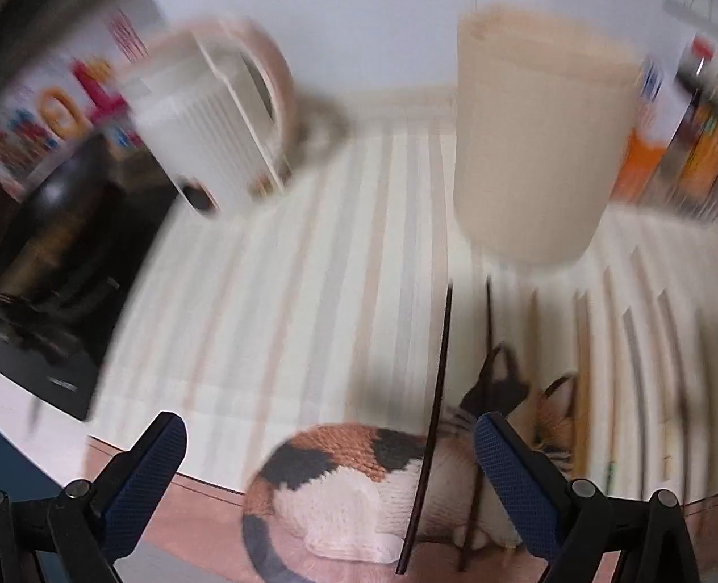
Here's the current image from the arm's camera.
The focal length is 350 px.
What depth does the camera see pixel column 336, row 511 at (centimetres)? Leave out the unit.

19.6

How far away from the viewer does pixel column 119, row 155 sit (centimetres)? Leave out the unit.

52.4

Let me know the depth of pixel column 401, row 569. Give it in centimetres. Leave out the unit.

17.3

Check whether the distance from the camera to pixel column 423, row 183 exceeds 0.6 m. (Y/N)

N

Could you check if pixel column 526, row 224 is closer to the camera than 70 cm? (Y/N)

Y

